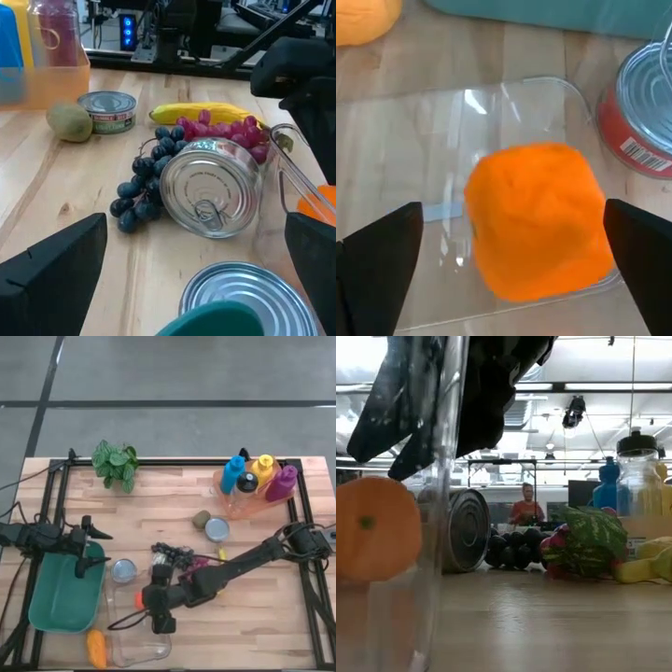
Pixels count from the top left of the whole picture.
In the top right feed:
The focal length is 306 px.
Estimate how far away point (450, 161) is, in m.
0.20
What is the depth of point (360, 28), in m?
0.20
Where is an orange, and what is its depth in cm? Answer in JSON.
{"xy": [539, 219], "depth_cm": 12.9}
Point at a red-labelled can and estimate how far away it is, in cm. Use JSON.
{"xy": [643, 103], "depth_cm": 19.1}
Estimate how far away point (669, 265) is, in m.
0.08
